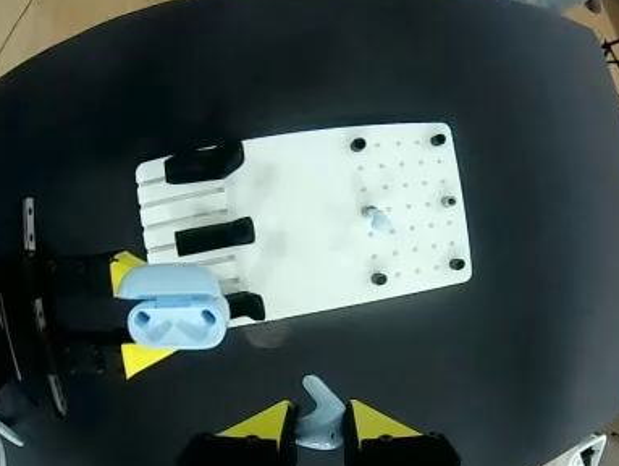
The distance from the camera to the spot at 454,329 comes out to 0.314 m.
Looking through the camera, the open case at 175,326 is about 0.146 m away.
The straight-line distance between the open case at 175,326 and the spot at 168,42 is 0.287 m.
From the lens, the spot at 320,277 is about 0.293 m away.
